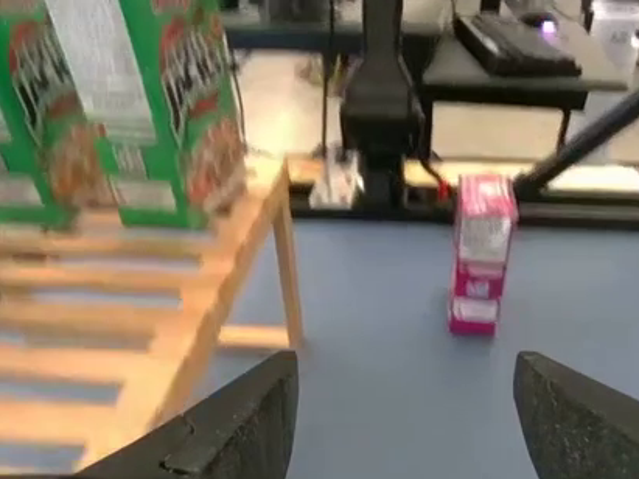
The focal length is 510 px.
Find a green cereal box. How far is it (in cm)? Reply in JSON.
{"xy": [145, 45], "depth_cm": 20.7}
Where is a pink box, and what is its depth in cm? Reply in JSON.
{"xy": [487, 202], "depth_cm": 38.0}
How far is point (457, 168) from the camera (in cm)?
69.6
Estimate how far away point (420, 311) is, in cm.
46.9
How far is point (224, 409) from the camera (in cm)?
7.6
